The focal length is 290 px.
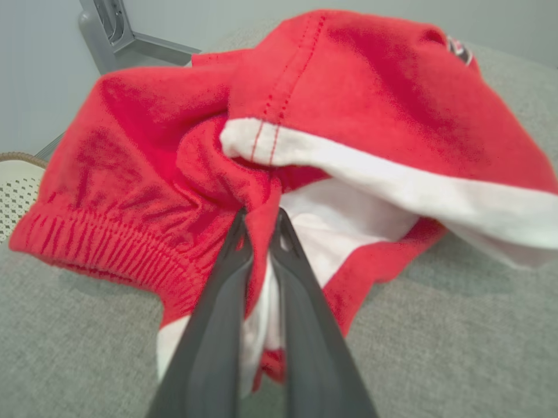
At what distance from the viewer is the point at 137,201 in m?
0.102

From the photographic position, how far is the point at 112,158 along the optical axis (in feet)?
0.324

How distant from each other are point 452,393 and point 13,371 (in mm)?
153

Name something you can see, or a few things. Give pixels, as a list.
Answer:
- garment (376,86)

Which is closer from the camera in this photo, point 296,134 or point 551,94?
point 296,134

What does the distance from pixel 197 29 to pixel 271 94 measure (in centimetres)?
75.7

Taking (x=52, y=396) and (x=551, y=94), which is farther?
(x=551, y=94)

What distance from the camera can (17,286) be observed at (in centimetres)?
11.1

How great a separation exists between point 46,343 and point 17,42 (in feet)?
1.662

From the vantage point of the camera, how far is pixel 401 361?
0.332ft

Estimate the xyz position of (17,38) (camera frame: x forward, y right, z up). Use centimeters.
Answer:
(36.7, -38.9, 25.6)

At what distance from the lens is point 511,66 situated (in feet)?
0.694

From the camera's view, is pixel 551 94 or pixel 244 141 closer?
pixel 244 141

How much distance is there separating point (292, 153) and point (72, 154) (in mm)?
79

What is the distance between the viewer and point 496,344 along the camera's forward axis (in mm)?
106

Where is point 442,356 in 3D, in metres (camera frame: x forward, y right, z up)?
(0.103, 0.057, -0.051)

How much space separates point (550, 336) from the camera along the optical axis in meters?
0.108

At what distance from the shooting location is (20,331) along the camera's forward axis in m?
0.100
